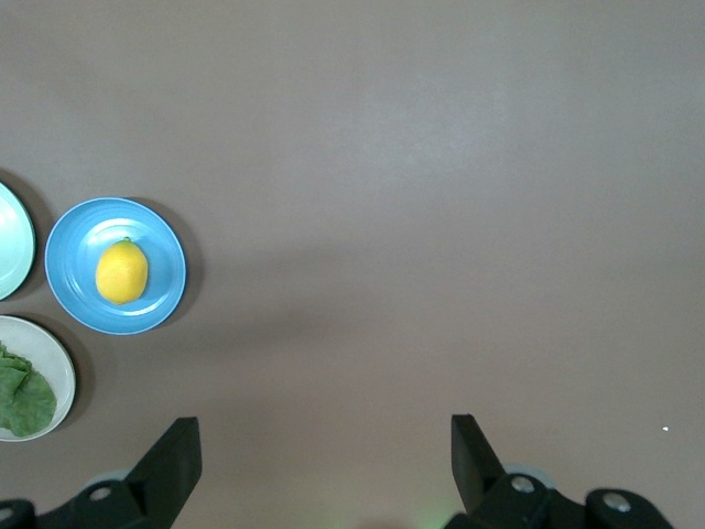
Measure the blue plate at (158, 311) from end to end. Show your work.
Actual size ≈ 19.5 cm
Edge pixels: (45, 266), (186, 266)
Size in pixels = 186 − 45 = 141 px
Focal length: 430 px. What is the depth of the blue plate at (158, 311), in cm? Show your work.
Distance = focal length × actual size / size in pixels = 430 × 19.5 / 141 = 59.5 cm
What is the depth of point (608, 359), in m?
0.648
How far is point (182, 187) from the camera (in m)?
0.602
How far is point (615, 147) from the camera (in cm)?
59.3
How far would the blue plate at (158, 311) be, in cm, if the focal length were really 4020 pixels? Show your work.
Distance = focal length × actual size / size in pixels = 4020 × 19.5 / 141 = 556.0 cm
